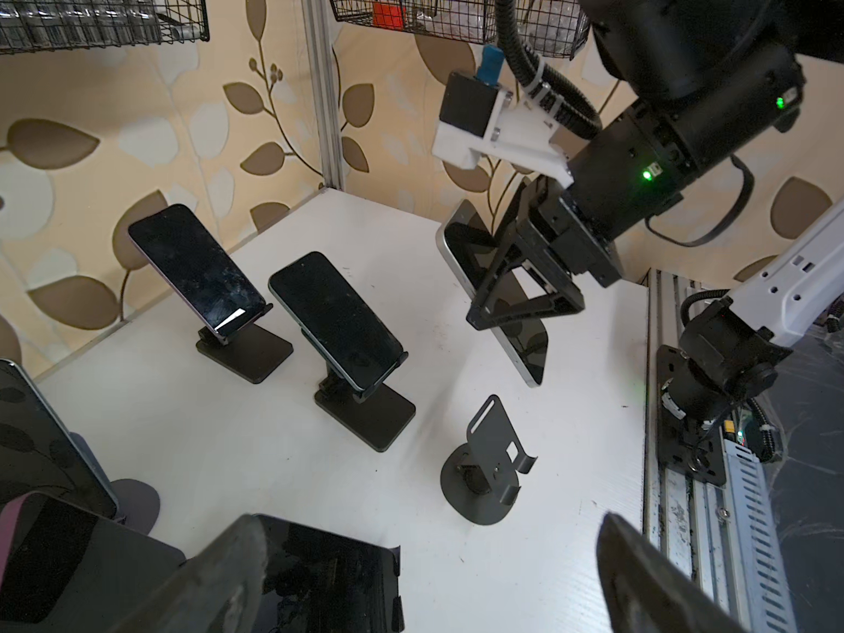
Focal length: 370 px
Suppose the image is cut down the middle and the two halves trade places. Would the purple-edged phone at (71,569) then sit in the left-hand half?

no

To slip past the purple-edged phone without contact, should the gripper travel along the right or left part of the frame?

right

